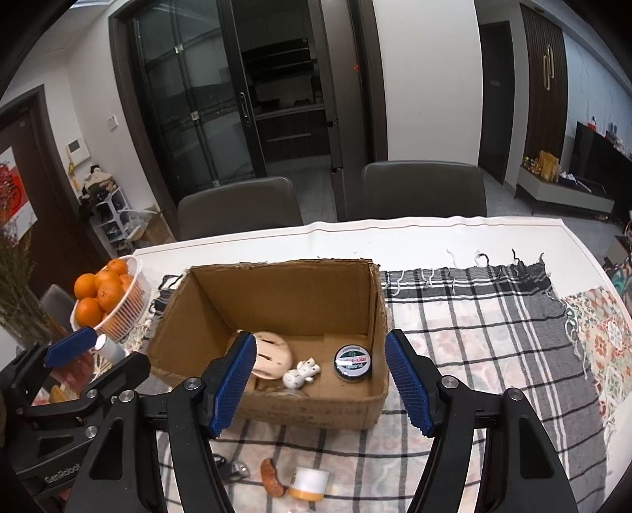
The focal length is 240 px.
The spot at (x=353, y=140) farther than the checked cloth at (x=474, y=316) by? 102.2 centimetres
What's farther from the viewpoint: the spot at (x=132, y=227) or the spot at (x=496, y=111)? the spot at (x=496, y=111)
I want to know how far the spot at (x=146, y=257) is from the camera. 61.3 centimetres
Between the spot at (x=400, y=113) and the checked cloth at (x=474, y=316), how far is it? 114.3 centimetres
Straight-line distance, the spot at (x=145, y=171) to the spot at (x=504, y=277)? 190.4 centimetres
Camera-wise, the spot at (x=504, y=277) or the spot at (x=145, y=171), which is closer? the spot at (x=504, y=277)
How far is the spot at (x=400, y=113) from where the picture was taken? 102.5 centimetres
